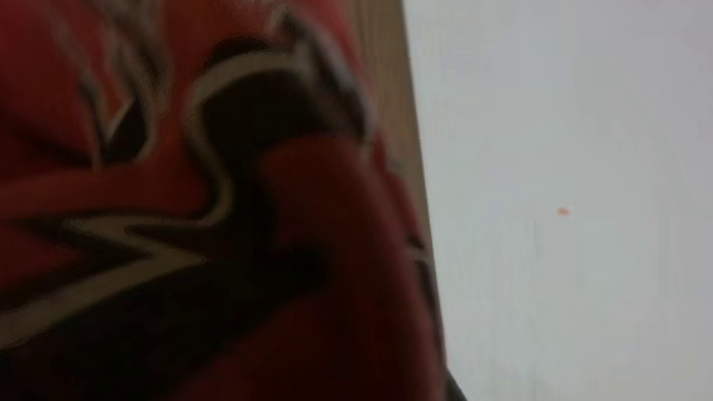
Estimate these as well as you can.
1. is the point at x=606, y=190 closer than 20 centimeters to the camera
No.
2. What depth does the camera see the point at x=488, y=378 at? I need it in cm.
62.2 centimeters.
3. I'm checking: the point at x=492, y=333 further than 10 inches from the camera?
Yes.
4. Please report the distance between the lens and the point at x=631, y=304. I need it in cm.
42.4 centimeters.
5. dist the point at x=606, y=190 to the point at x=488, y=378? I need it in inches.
14.6 inches.
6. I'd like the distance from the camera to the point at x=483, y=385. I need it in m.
0.635 meters.
